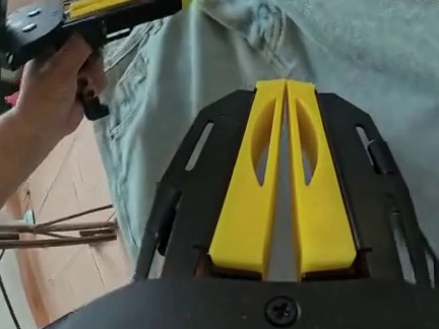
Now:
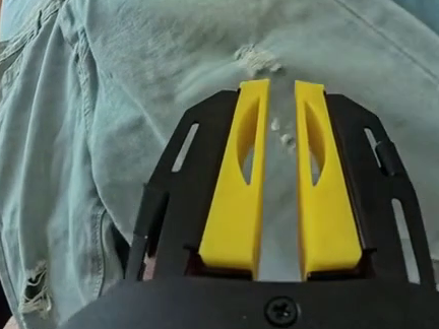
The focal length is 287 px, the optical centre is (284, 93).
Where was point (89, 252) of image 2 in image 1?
hidden
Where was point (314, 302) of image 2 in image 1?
on the gripper
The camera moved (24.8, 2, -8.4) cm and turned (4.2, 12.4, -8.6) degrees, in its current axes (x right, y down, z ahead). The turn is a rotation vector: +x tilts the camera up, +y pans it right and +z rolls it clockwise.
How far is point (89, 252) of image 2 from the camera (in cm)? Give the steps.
Same point in image 1: hidden, so can't triangulate
Depth by eye ≈ 25.9 cm
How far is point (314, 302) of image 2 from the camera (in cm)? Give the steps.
Same point in image 1: it moves with the camera, so can't triangulate
Depth by eye ≈ 4.7 cm
